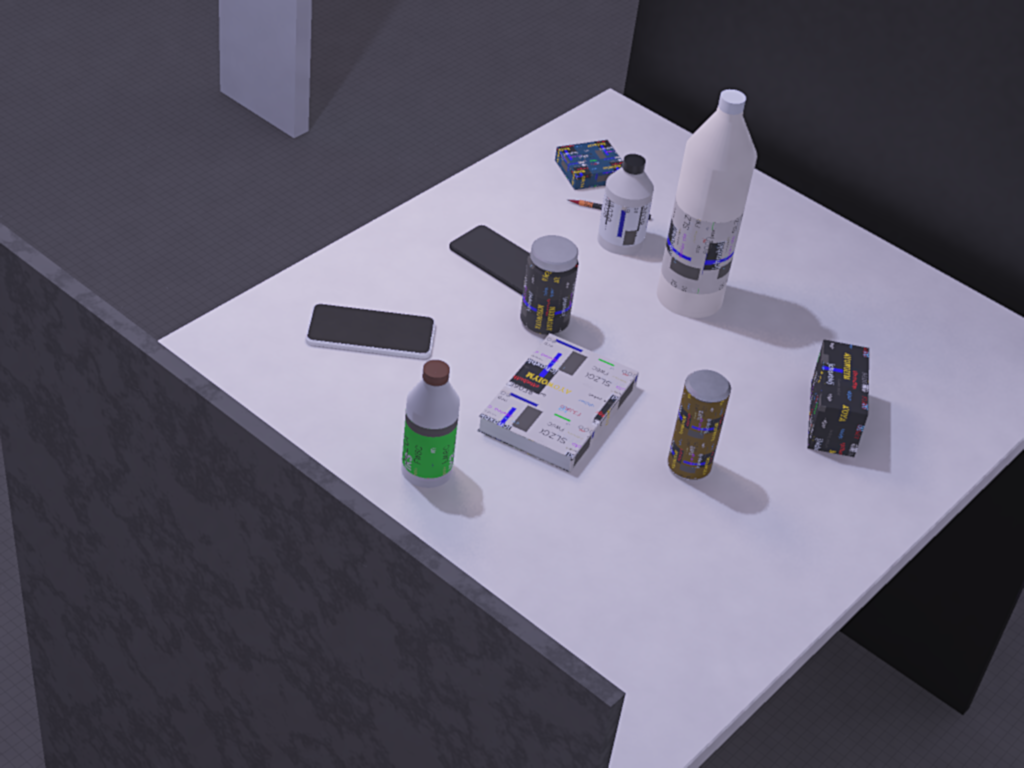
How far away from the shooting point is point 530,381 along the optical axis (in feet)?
6.863

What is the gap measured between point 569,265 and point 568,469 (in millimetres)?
268

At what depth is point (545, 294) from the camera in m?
2.146

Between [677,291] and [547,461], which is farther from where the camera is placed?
[677,291]

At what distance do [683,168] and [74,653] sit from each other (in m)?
0.969

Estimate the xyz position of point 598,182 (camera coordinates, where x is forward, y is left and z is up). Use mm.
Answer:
(2441, -122, 284)

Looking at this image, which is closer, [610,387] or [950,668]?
[610,387]

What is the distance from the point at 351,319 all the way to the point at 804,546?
0.629 meters

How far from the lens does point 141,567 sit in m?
1.906

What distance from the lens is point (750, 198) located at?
246.4cm

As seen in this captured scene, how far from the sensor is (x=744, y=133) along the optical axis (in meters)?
2.096

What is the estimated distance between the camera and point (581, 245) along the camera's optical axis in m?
2.343

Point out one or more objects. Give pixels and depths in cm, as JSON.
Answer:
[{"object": "bottle", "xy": [430, 427], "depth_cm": 191.3}]

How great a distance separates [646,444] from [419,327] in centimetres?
32.8

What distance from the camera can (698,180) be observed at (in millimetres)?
2117

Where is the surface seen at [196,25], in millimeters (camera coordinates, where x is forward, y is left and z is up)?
(4162, 759, 862)

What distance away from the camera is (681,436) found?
1989 millimetres

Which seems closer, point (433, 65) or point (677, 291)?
point (677, 291)
